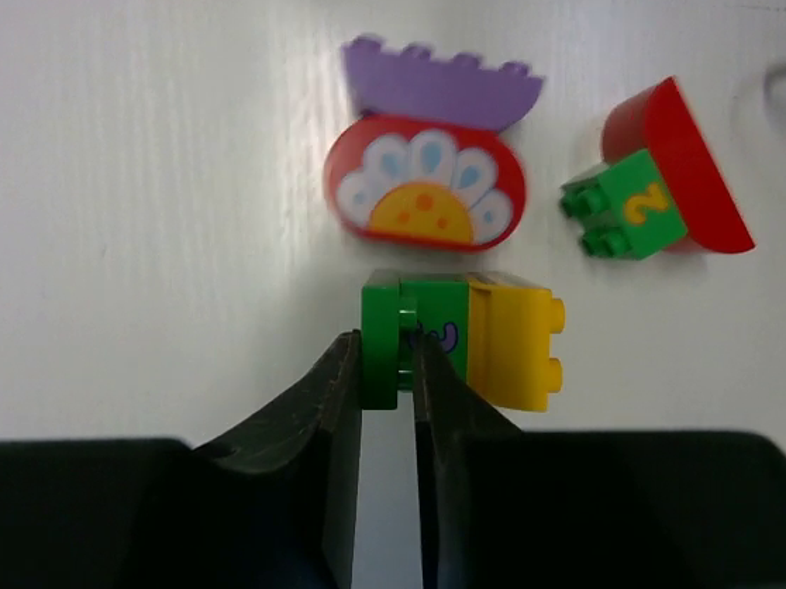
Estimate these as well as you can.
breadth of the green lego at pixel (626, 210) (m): 0.031
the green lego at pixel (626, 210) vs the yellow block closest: yellow block
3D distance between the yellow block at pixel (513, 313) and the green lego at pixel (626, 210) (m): 0.062
